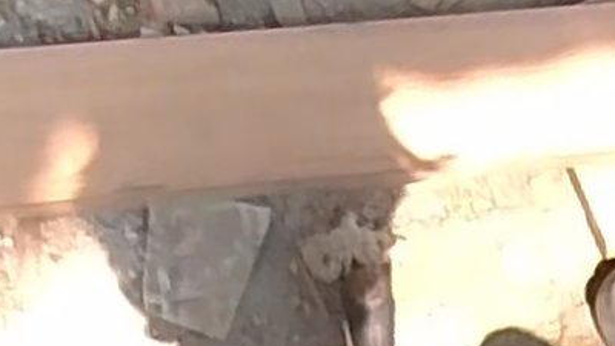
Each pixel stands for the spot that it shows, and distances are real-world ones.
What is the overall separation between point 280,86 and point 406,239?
0.124 metres

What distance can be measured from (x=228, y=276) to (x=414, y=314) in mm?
116

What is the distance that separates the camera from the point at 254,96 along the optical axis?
27.15 inches

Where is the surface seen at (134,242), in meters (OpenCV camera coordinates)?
(-0.105, 0.042, 0.687)

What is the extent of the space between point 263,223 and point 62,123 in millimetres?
138

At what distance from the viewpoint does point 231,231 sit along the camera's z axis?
691mm

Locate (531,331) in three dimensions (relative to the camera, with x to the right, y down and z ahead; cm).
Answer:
(13.7, 9.7, 68.8)

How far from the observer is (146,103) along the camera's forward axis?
2.252 feet

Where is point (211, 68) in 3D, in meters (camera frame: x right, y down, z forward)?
(-0.059, -0.064, 0.692)

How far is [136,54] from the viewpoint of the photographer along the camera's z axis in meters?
0.696

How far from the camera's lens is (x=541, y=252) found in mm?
713

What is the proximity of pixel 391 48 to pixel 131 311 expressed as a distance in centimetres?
22.8

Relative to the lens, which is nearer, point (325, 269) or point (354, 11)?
point (325, 269)

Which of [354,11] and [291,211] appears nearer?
[291,211]

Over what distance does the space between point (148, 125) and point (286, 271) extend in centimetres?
12.2

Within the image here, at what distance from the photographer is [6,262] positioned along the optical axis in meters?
0.676

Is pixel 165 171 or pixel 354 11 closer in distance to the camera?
pixel 165 171

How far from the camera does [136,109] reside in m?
0.686

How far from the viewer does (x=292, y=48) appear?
2.289 ft

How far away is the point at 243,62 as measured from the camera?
69.4 cm

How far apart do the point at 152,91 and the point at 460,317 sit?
9.19 inches
